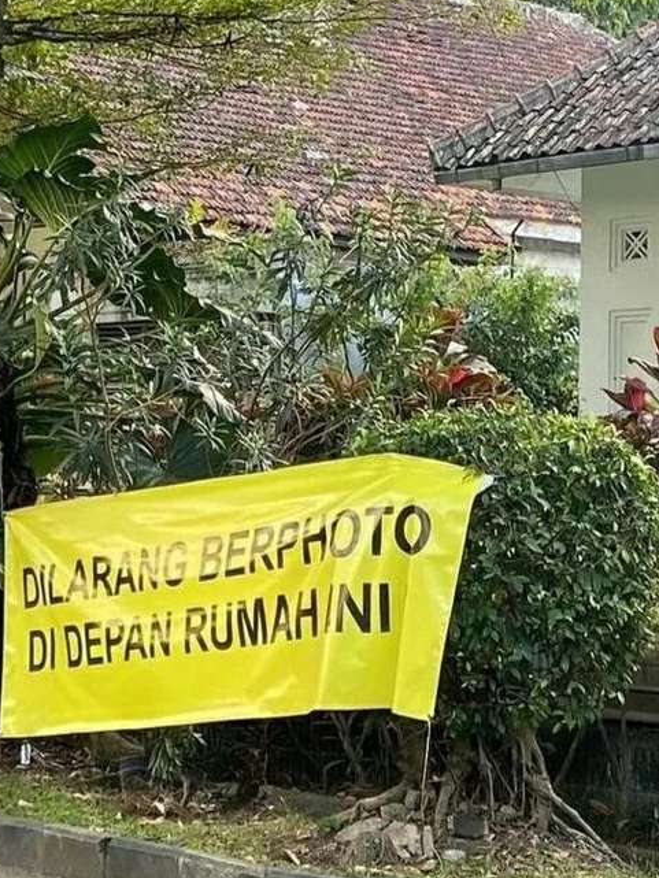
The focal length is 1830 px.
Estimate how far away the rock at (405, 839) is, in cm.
710.5
